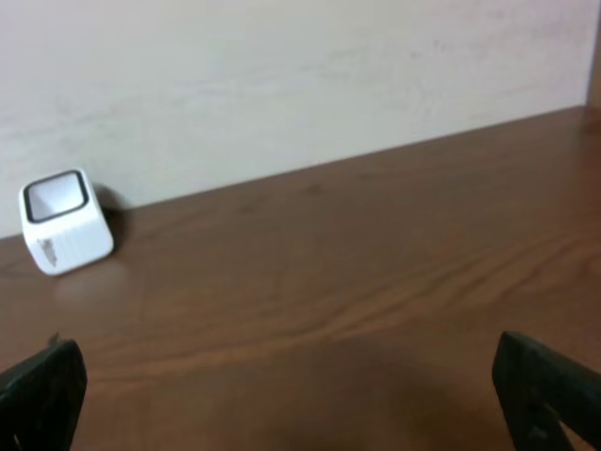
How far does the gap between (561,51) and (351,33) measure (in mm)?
334

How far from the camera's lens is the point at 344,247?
0.437 meters

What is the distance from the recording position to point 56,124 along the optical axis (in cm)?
53.6

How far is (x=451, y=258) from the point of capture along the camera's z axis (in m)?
0.394

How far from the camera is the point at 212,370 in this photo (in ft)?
1.051

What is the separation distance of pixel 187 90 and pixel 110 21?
0.398 ft

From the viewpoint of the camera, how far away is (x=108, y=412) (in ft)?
0.977

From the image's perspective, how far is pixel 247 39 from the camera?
53.3cm

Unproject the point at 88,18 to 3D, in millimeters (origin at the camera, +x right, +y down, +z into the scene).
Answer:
(-263, -257, 487)

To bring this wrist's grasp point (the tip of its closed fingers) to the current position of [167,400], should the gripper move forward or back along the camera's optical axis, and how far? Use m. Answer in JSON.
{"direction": "forward", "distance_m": 0.207}

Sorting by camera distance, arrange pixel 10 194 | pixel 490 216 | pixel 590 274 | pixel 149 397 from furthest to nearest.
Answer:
pixel 10 194 > pixel 490 216 > pixel 590 274 > pixel 149 397

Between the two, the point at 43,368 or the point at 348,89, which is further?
the point at 348,89

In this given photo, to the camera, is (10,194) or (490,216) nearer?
(490,216)

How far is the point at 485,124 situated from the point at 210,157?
438 millimetres

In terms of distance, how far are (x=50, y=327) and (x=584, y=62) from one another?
2.673ft

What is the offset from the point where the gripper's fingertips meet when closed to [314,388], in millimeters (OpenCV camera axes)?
(15, 83, 198)

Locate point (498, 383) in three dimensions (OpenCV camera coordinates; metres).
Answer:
(0.046, 0.037, 0.097)

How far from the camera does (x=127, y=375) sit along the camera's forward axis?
0.328 meters

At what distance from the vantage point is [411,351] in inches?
12.13

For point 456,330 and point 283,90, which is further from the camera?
point 283,90

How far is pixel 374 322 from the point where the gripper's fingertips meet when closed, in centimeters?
25.6

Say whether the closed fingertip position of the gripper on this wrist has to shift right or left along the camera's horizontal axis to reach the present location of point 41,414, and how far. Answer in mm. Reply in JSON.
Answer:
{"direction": "left", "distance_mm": 47}

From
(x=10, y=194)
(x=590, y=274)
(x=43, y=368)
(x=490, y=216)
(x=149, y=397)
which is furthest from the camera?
(x=10, y=194)

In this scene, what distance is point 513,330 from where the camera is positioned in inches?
12.27

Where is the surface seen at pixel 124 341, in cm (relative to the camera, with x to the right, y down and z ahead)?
(-16.0, 10.5, 36.2)

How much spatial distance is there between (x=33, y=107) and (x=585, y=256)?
25.73 inches

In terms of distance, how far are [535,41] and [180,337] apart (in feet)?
2.100
